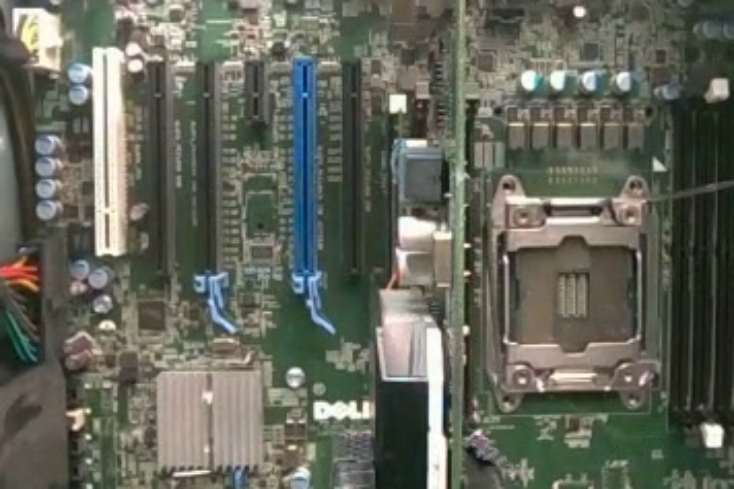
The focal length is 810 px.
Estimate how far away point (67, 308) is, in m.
0.34
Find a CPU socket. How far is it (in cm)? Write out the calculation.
Pixel: (572, 261)
Opposite edges: (571, 199), (571, 393)
Apparent size = 393 - 199 = 194 px
Physical size ≈ 8.4 cm
Distance = focal length × physical size / apparent size = 810 × 8.4 / 194 = 35.1 cm
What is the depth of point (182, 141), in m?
0.35
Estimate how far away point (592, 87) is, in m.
0.35
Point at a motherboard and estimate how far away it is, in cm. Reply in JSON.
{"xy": [246, 145], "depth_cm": 34.9}
